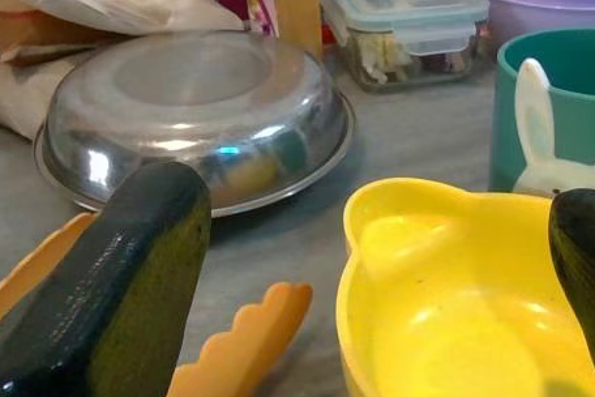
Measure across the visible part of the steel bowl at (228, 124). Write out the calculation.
Real span ≈ 15.6 cm
Endpoints: (45, 124), (352, 124)
Apparent span = 352 − 45 = 307 px
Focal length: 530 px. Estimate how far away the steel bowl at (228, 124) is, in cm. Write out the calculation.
Distance from the camera = focal length × real span / apparent span = 530 × 15.6 / 307 = 26.9 cm
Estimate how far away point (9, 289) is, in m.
0.190
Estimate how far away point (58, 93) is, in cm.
26.5
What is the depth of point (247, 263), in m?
0.235
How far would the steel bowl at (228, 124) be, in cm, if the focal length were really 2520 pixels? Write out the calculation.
Distance from the camera = focal length × real span / apparent span = 2520 × 15.6 / 307 = 128.1 cm
